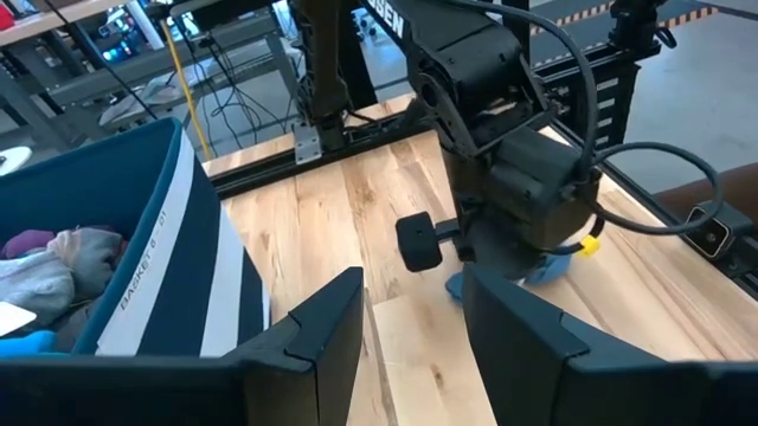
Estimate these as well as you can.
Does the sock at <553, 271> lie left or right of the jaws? right
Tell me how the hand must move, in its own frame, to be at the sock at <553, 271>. right by 0.186 m, down by 0.154 m, forward by 0.296 m
